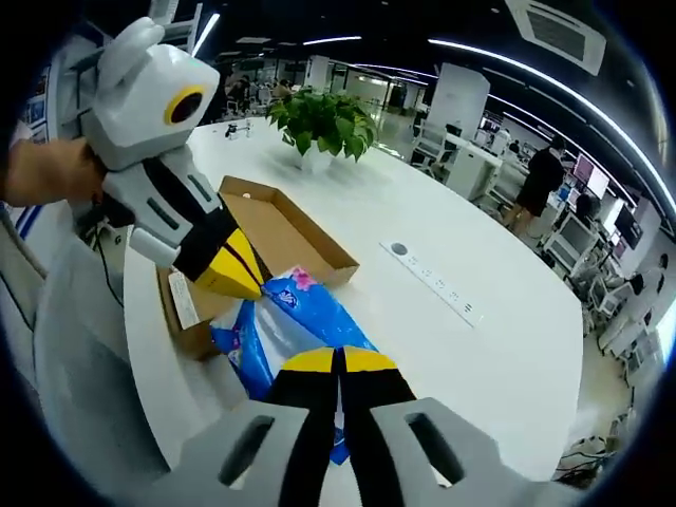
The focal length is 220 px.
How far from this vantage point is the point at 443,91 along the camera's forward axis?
395.1cm

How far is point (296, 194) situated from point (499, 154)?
5176 mm

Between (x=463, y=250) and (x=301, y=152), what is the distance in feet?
1.791

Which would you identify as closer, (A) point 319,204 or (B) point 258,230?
(B) point 258,230

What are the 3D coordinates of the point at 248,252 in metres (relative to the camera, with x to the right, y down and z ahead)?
(-0.066, 0.003, 0.153)

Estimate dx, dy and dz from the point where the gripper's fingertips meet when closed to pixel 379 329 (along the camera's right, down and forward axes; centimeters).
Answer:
(5.7, 7.7, 22.0)

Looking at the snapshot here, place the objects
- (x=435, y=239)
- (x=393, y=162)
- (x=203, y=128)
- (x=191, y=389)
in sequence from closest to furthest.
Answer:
1. (x=191, y=389)
2. (x=435, y=239)
3. (x=393, y=162)
4. (x=203, y=128)

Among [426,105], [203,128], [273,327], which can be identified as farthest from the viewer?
[426,105]

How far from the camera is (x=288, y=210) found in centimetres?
50.0

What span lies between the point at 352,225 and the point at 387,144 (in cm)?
454.5

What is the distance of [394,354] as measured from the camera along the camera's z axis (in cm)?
31.6

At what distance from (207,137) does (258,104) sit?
5.001m

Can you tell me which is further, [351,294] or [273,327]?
[351,294]

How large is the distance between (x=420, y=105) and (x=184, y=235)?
6.172 m

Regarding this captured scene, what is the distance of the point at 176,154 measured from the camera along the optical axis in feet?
0.396

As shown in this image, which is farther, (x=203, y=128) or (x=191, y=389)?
(x=203, y=128)

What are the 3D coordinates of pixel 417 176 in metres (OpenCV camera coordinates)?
(0.358, -0.329, 0.928)

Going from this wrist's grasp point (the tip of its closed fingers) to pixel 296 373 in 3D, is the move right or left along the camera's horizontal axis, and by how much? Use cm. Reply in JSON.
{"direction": "left", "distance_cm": 2.8}

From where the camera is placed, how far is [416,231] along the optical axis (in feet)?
1.917

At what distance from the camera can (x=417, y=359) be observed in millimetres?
311

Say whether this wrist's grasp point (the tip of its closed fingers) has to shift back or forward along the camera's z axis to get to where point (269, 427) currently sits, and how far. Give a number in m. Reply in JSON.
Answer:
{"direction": "back", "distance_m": 0.077}

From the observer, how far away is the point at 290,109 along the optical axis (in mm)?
571

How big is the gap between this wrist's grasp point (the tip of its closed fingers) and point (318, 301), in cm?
4.3

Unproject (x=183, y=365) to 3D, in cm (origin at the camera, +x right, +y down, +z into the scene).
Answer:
(-22.8, 17.1, 23.3)

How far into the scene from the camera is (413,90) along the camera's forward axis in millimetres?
4485

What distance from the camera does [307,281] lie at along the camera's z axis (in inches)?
6.60

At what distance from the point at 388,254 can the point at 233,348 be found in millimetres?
412
